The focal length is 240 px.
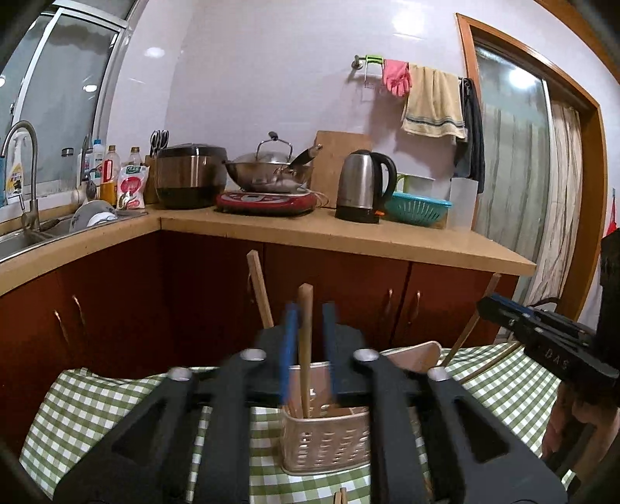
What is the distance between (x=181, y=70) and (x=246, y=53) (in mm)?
473

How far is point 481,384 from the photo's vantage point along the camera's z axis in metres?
0.311

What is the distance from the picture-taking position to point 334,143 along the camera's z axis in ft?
3.256

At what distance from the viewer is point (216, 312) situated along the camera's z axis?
0.679 m

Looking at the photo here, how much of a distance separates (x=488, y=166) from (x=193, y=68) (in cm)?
191.5

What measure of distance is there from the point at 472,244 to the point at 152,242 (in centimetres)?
96.3

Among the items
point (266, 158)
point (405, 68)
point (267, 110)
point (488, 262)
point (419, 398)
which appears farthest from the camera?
point (267, 110)

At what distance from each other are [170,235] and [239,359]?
0.695 meters

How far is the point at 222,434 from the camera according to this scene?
4.3 centimetres

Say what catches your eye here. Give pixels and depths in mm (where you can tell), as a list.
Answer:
- pale perforated utensil basket [325,442]: 164 mm
- wooden chopstick [304,349]
- green checked tablecloth [97,406]
- light wooden board [327,150]

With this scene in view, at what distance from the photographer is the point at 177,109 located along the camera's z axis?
43.06 inches

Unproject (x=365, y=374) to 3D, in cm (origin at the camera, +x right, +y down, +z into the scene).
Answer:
(1.8, 4.1, 7.1)

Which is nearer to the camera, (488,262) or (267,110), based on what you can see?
(488,262)

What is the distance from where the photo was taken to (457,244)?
1.892 ft

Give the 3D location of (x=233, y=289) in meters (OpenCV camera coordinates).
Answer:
(-0.215, 0.109, 0.643)

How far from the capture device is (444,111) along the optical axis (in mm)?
792

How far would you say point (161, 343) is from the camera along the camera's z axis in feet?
2.148

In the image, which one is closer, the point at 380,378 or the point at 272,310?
the point at 380,378
